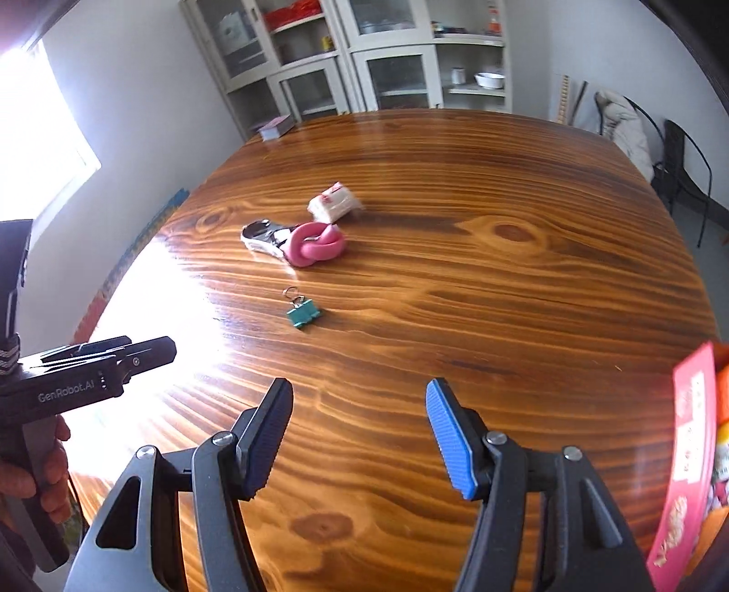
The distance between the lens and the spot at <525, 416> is 165 mm.
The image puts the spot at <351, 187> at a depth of 365 mm.
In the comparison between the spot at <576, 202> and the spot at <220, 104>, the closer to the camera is the spot at <576, 202>.
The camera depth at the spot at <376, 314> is 241 mm.
